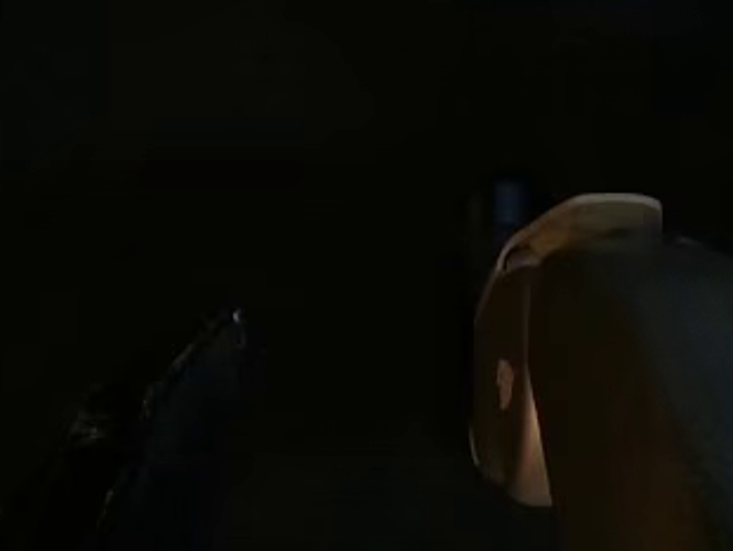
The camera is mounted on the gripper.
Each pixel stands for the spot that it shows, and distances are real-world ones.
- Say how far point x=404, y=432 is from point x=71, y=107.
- 29.2 cm.
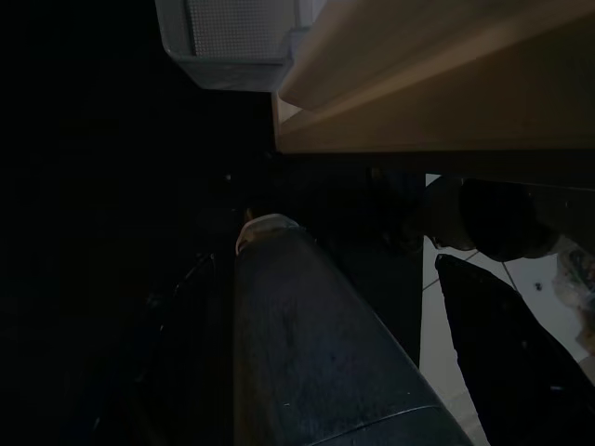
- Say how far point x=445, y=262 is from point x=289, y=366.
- 5.9 cm.
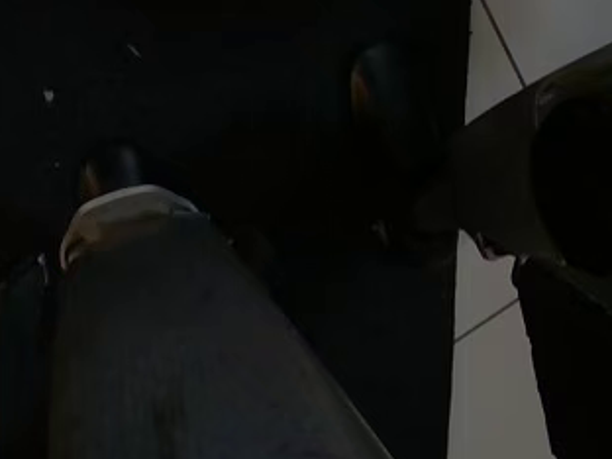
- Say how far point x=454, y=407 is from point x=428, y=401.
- 2.9 cm.
